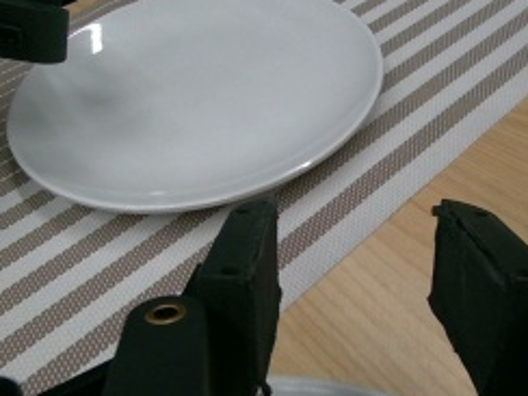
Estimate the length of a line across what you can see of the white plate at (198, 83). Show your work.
Physical size: about 19.4 cm
Opposite edges: (8, 145), (380, 52)
Size in pixels = sqrt((380 - 8)^2 + (145 - 52)^2) = 383 px
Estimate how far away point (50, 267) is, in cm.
20.2
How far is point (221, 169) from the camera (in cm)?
22.3
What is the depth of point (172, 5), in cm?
31.6
